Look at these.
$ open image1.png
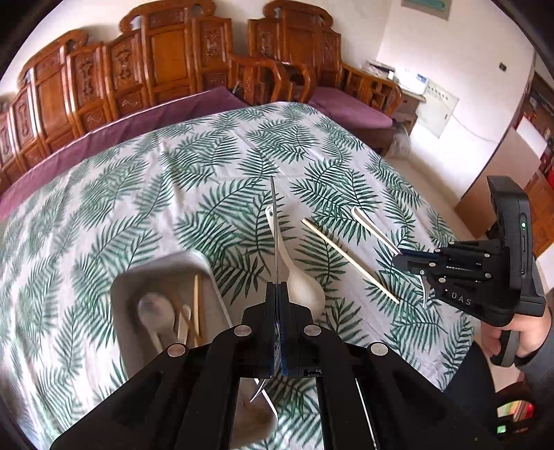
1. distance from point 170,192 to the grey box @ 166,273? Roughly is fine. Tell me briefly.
Estimated: 7 inches.
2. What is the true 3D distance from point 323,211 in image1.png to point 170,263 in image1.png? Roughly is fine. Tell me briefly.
~10 inches
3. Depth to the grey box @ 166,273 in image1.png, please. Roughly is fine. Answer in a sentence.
The depth is 9 inches.
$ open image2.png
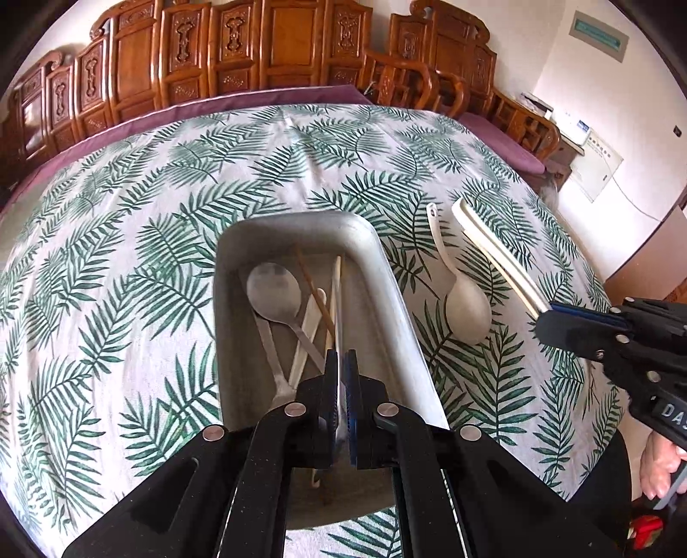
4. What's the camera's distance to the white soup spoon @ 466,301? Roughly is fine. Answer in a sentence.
It's roughly 9 inches from the lens.
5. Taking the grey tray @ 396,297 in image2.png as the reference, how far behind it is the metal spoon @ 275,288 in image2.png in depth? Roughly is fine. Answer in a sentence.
The metal spoon @ 275,288 in image2.png sits 1 inch further back.
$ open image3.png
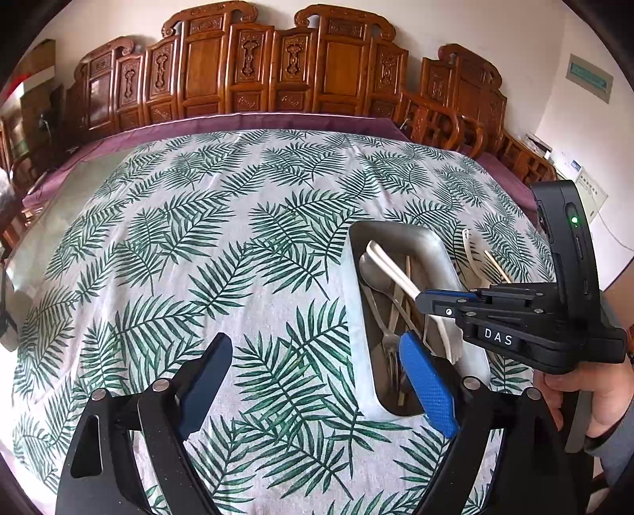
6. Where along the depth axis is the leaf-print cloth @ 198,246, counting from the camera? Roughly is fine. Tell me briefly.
Around 12 inches.
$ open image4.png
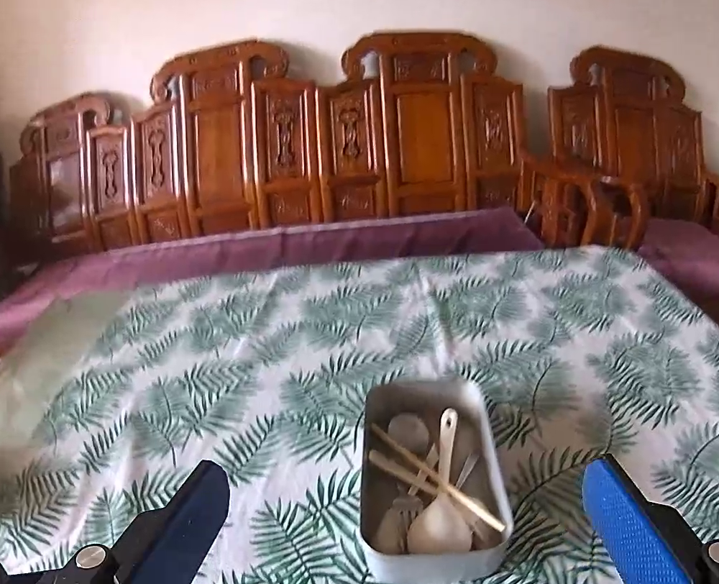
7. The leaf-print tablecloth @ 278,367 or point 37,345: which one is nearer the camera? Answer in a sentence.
The leaf-print tablecloth @ 278,367 is nearer.
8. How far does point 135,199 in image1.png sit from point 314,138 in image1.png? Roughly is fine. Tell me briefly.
Around 17 inches, point to point.
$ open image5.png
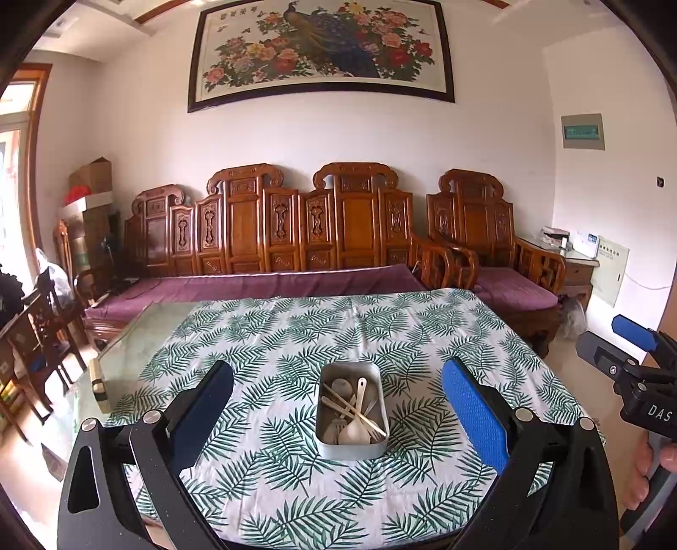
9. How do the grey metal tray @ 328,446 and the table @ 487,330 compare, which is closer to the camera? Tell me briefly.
The grey metal tray, I think.
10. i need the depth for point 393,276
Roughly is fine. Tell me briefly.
About 57 inches from the camera.
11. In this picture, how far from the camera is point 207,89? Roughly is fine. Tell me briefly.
Roughly 48 inches from the viewpoint.
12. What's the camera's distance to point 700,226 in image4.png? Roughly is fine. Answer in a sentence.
I'd say 52 inches.
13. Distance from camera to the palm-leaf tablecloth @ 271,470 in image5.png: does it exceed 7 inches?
Yes
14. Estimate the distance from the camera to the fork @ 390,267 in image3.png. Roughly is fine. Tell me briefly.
Depth: 9 inches.
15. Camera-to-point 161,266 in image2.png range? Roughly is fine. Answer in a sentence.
That's 9 inches.
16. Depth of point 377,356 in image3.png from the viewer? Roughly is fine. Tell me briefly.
Somewhere near 8 inches.
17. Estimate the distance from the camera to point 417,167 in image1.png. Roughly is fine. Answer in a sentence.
Point 417,167 in image1.png sits about 59 inches away.
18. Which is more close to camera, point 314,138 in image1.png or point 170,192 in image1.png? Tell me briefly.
Point 170,192 in image1.png, by the look of it.
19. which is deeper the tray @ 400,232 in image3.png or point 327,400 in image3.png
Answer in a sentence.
The tray @ 400,232 in image3.png is the more distant one.
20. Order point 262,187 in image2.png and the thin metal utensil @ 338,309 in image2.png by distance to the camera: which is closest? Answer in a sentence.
That would be the thin metal utensil @ 338,309 in image2.png.
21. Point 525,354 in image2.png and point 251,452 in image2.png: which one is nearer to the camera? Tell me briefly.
Point 251,452 in image2.png, it seems.
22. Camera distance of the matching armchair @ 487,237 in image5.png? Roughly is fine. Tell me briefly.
62 inches from the camera.
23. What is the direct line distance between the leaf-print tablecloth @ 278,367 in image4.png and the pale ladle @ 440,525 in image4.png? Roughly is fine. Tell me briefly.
Best guess: 13 inches.
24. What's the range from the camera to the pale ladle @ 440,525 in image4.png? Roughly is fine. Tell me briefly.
Close to 13 inches.
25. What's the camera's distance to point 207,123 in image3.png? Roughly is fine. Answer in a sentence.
Point 207,123 in image3.png sits about 34 inches away.
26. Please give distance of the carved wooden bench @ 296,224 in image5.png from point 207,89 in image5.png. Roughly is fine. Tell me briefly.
approx 48 inches
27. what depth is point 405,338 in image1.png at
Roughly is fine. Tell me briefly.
About 9 inches.
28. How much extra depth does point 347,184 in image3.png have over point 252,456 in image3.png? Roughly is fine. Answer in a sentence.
Point 347,184 in image3.png is farther by 10 inches.
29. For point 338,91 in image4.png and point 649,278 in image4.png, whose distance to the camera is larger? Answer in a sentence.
Point 338,91 in image4.png is more distant.
